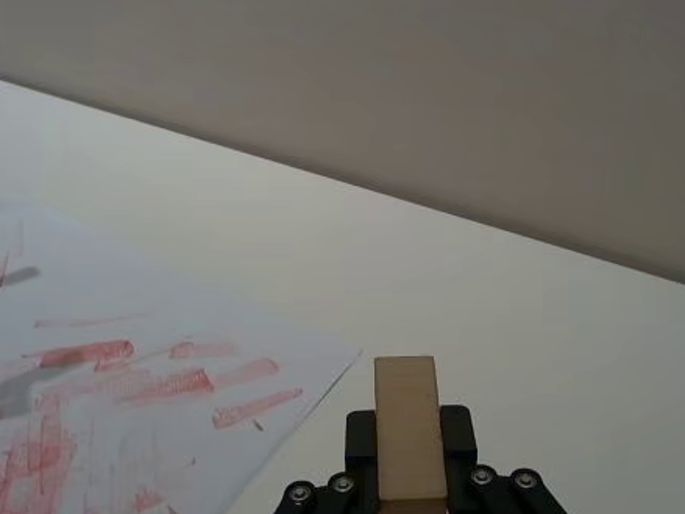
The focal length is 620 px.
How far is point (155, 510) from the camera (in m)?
0.240
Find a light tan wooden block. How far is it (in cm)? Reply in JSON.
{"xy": [409, 444], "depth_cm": 15.5}
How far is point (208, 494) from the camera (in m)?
0.247
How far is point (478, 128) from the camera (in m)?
0.409
